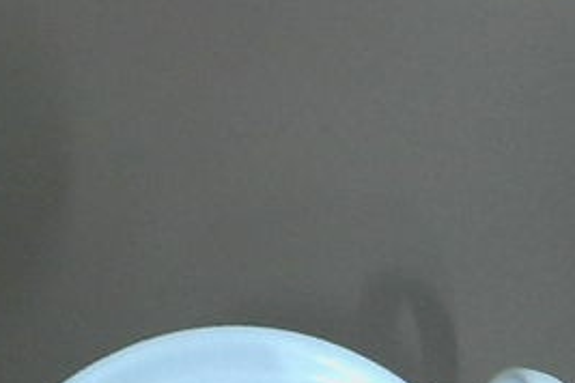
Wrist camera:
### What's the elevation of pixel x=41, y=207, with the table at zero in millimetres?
0 millimeters.

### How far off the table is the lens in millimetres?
377 millimeters.

